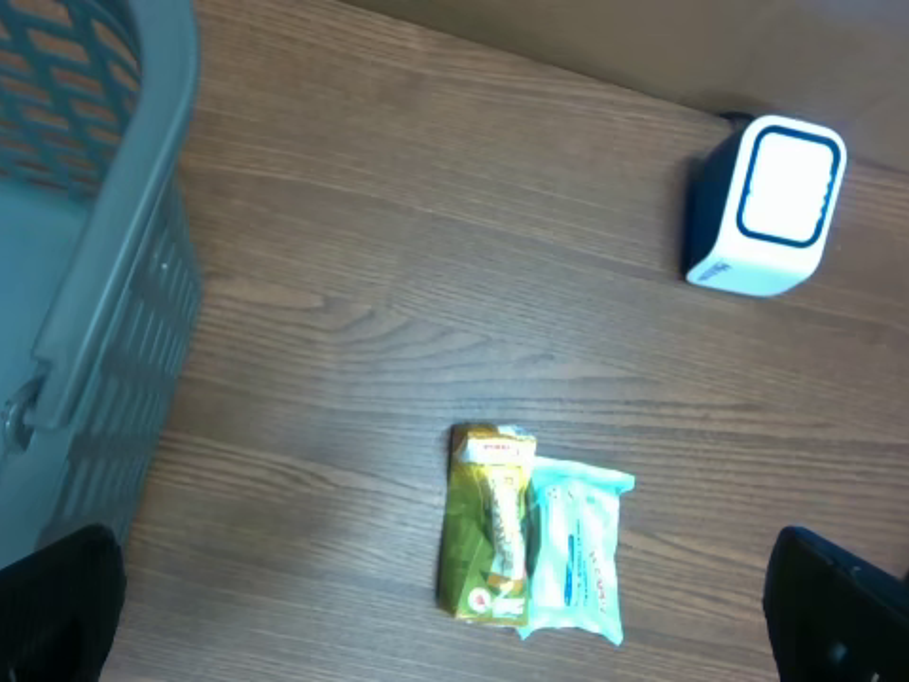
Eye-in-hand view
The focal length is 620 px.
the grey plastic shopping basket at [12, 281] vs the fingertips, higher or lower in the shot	higher
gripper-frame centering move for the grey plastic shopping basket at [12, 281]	left: 29.2 centimetres, down: 7.6 centimetres
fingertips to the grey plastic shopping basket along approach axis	32.6 centimetres
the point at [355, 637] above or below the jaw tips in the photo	below
